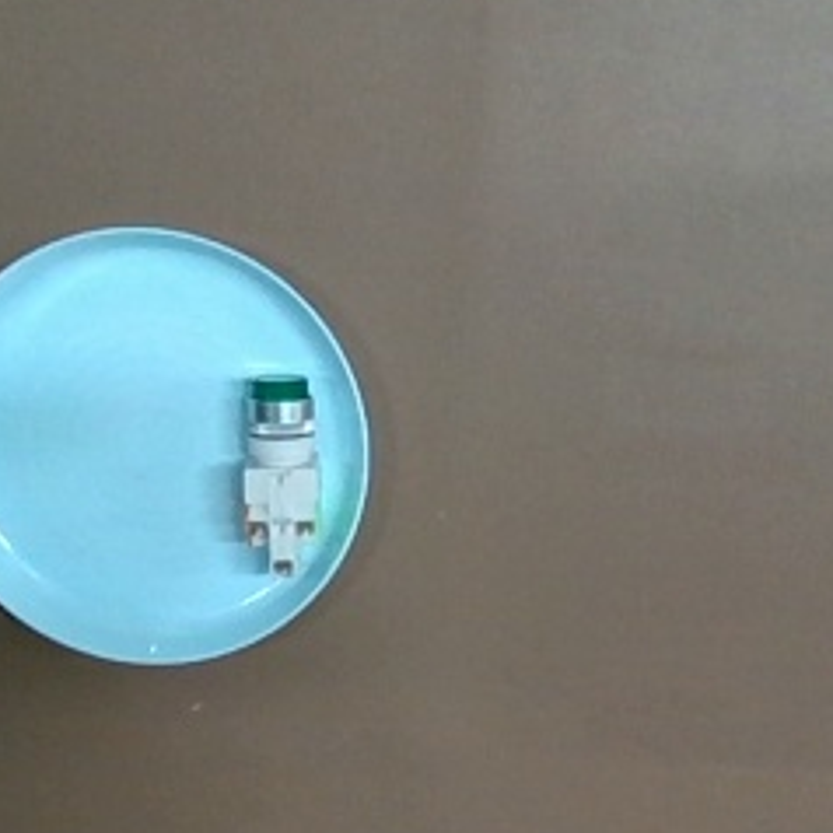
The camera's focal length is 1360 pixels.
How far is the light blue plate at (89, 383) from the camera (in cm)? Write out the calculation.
Actual size ≈ 18.4 cm
Edges: (147, 229), (147, 663)
Size in the image = 663 − 229 = 434 px
Distance = focal length × actual size / size in the image = 1360 × 18.4 / 434 = 57.7 cm
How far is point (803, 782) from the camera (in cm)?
62.2
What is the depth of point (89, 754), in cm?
61.6
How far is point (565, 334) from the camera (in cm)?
57.0
